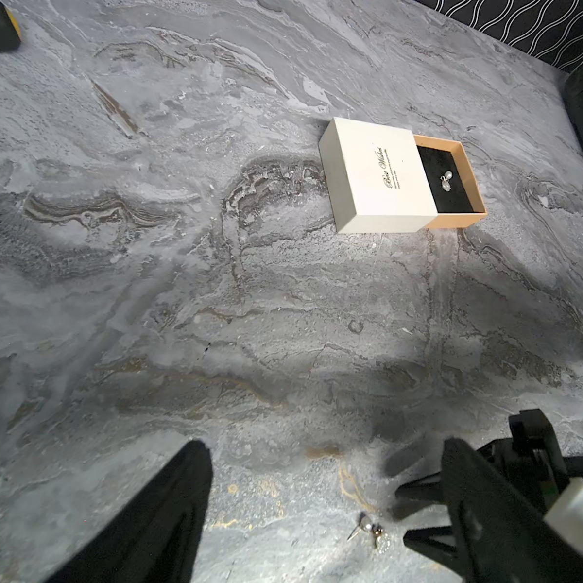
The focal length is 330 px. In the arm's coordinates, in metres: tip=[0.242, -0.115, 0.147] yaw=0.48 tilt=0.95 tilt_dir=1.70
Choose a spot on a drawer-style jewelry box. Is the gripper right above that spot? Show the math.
Drawer-style jewelry box: pixel (374, 176)
Going straight down, the gripper lands at: (236, 441)
Offset right in the image: about 0.091 m
Offset up in the image: about 0.199 m
Image right, in the arm's axes = (cos(yaw), sin(yaw)) = (cos(0.48), sin(0.48)) = (0.887, 0.462)
Image up, in the arm's axes = (-sin(yaw), cos(yaw)) = (-0.462, 0.887)
Move = offset right * image right + offset up * image up = 0.091 * (0.887, 0.462) + 0.199 * (-0.462, 0.887) = (-0.011, 0.219) m
New position = tip + move = (0.242, -0.115) + (-0.011, 0.219) = (0.231, 0.104) m
Length of the move = sqrt((-0.011)^2 + 0.219^2) = 0.219 m
Lined up (within 0.02 m)? 0.219 >= 0.02, so no
